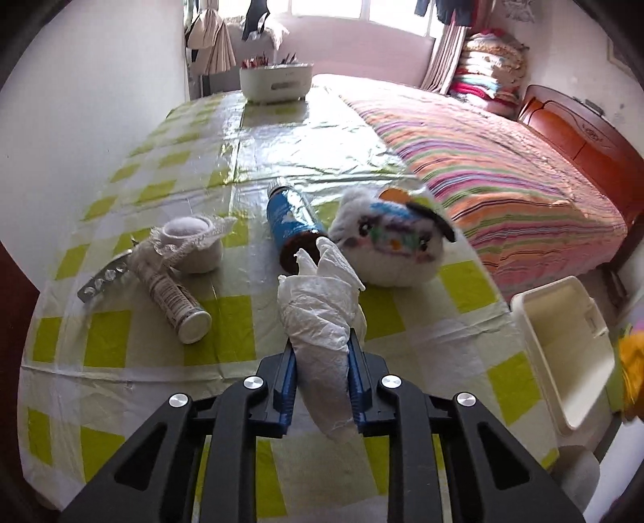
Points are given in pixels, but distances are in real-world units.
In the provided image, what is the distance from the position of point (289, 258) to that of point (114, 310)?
0.564 ft

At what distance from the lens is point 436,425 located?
6.1cm

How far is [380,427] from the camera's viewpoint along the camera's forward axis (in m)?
0.063

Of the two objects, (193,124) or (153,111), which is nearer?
(193,124)

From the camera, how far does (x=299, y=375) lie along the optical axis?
97mm

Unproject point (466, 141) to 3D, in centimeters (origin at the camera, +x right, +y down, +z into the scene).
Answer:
(36.8, -33.5, 48.4)

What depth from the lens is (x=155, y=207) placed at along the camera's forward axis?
0.257 m

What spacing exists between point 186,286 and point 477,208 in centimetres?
39.2

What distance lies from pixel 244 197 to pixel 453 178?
33.4cm

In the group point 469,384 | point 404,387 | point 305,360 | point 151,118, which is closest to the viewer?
point 404,387

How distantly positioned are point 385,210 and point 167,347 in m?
0.196

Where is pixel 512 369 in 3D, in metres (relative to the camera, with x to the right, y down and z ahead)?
(0.166, 0.084, 0.154)

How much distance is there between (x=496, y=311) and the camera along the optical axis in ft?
0.631

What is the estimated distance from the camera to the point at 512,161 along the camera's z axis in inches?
19.08

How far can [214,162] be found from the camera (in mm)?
333

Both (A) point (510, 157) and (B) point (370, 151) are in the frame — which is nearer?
(B) point (370, 151)

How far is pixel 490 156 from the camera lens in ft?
1.458

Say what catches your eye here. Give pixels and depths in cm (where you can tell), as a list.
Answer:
- white organiser box (276, 81): 50.8 cm
- white tube (177, 300): 15.0 cm
- green-checked table (121, 334): 15.3 cm
- crumpled white tissue (318, 318): 10.2 cm
- small lace-trimmed cup (193, 239)
- plush toy (393, 246): 17.4 cm
